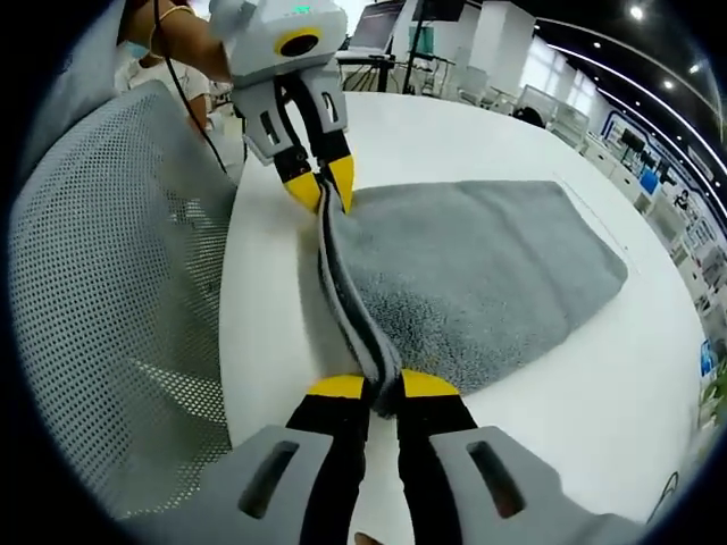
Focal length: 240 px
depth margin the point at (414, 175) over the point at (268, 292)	11.2cm
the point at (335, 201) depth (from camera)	18.1cm
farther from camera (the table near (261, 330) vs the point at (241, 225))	the point at (241, 225)
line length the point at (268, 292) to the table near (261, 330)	2.9cm
